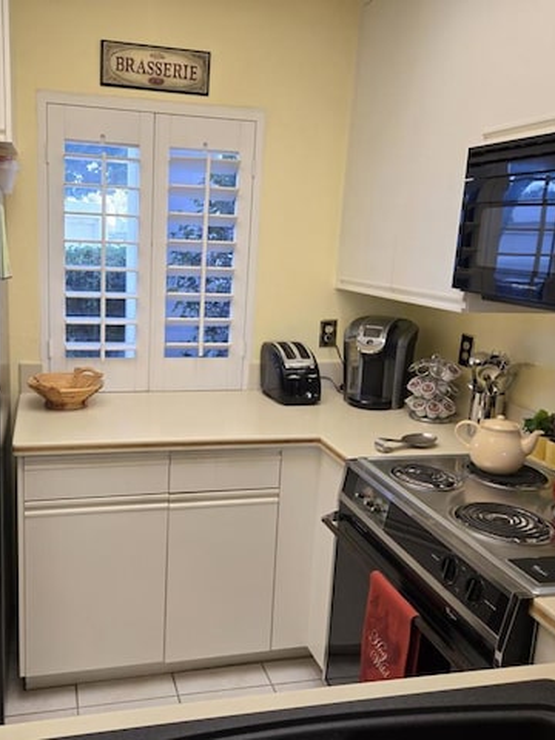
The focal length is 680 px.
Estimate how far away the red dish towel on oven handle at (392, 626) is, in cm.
164.0
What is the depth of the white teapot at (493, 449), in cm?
181.0
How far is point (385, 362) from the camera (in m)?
2.51
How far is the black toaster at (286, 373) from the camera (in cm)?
254.7
